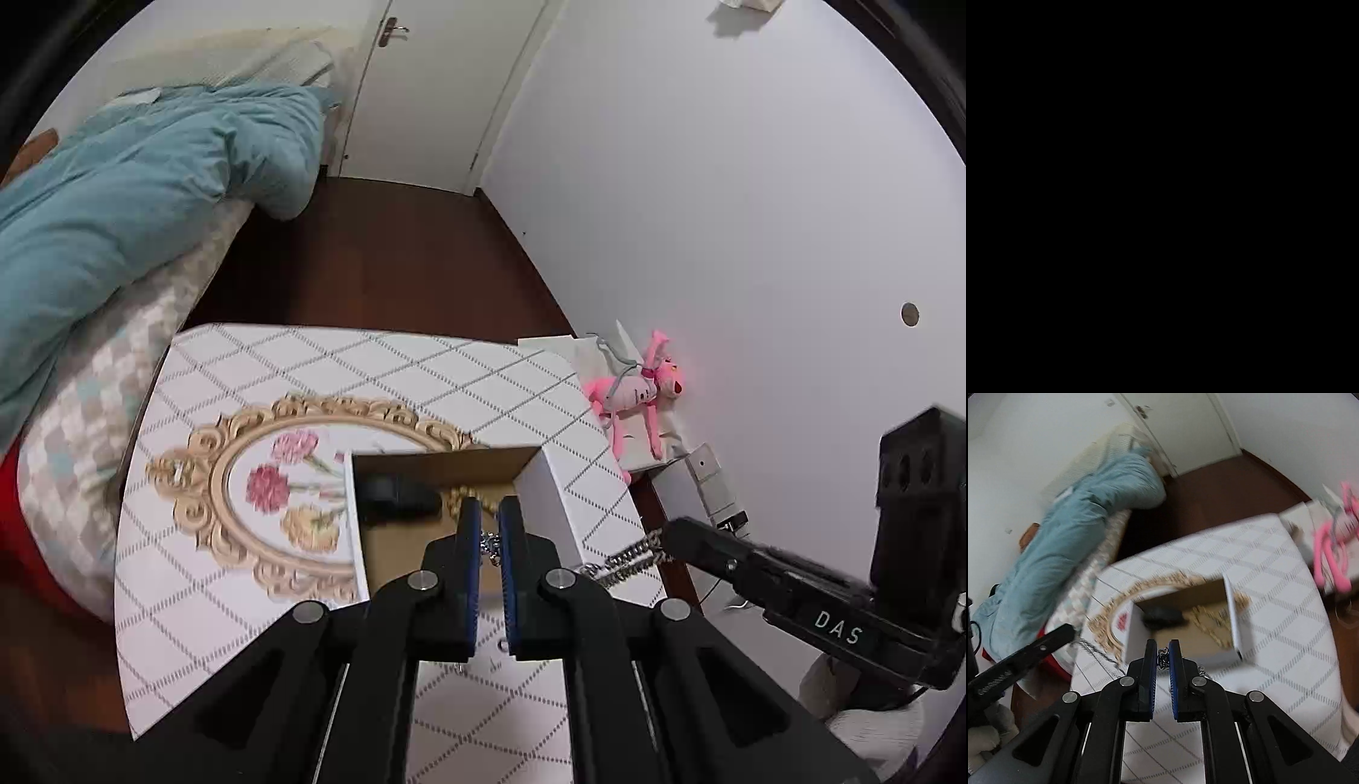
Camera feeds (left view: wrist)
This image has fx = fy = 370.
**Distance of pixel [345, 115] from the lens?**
about 1410 millimeters

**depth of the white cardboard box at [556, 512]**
about 311 millimeters

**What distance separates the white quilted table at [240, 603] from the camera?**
about 217 millimeters

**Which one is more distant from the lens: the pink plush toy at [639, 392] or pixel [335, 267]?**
pixel [335, 267]

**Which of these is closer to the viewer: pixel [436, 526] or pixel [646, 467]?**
pixel [436, 526]

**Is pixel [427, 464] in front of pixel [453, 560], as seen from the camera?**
nope

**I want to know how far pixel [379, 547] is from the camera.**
about 292 millimeters

